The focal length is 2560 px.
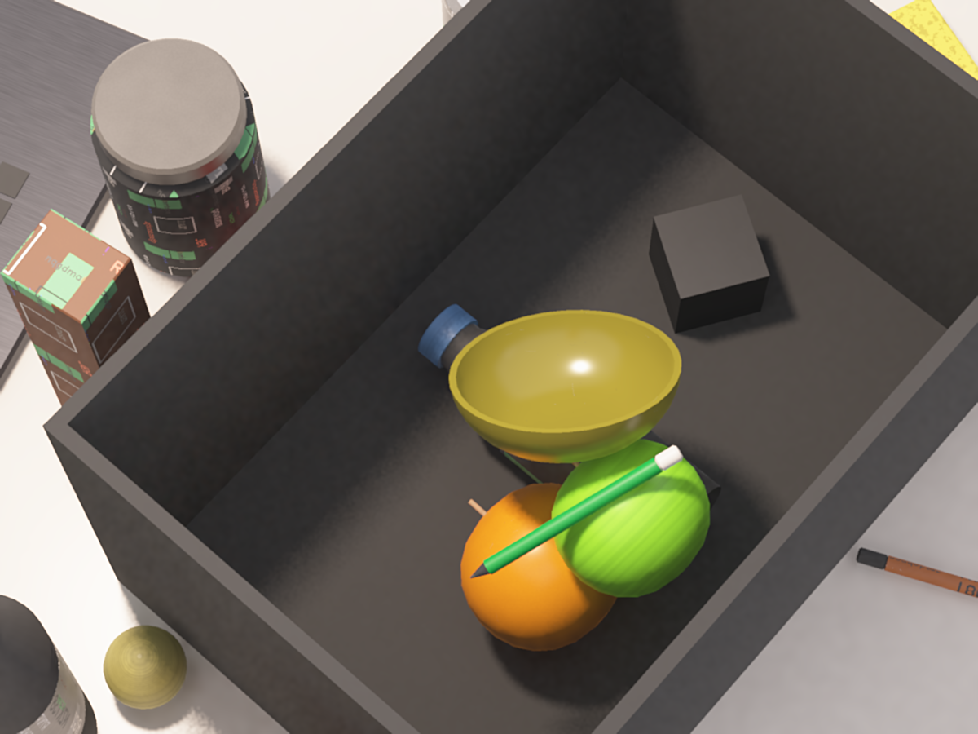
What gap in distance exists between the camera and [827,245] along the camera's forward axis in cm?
131.4

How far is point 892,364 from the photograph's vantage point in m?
1.290

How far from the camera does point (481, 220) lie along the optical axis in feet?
4.326

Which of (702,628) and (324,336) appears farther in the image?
(324,336)

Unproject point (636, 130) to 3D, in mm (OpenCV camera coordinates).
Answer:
(77, -124, 1339)

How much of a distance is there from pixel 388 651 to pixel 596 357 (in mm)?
184

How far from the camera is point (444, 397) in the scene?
128.4 cm

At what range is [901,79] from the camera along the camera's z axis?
1136 millimetres

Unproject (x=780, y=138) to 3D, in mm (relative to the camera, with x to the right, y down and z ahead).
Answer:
(145, -113, 1268)

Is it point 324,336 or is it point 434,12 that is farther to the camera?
point 434,12

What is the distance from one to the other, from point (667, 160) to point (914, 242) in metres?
0.149

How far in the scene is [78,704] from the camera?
3.839 ft

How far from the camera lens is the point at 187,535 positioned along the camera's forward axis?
1031 millimetres

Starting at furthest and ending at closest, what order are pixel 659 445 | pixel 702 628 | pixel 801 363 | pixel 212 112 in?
pixel 801 363, pixel 212 112, pixel 659 445, pixel 702 628

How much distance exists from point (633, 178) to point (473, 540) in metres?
0.242

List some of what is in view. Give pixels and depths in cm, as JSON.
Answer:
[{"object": "pen", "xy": [579, 512], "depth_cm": 110.4}, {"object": "ball", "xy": [144, 666], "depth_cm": 119.7}]

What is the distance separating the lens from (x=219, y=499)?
1.265 m

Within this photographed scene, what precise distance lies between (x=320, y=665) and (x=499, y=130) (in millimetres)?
338
